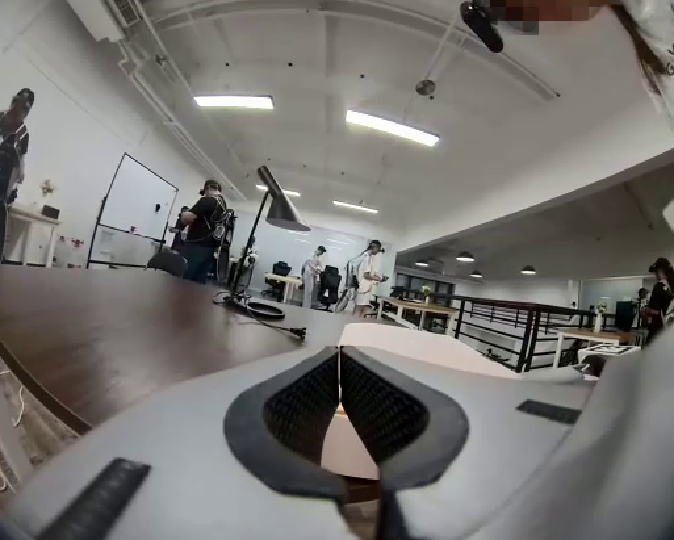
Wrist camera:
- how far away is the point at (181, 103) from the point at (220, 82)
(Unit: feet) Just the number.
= 2.9
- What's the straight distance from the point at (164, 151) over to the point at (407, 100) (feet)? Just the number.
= 15.3
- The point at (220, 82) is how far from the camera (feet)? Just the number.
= 7.8
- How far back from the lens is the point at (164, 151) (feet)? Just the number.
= 9.3
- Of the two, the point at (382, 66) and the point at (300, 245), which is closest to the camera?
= point at (382, 66)
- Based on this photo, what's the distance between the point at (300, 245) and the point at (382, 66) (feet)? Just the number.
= 17.1
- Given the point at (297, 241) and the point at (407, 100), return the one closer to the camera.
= point at (407, 100)
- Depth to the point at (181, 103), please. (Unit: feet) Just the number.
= 8.0
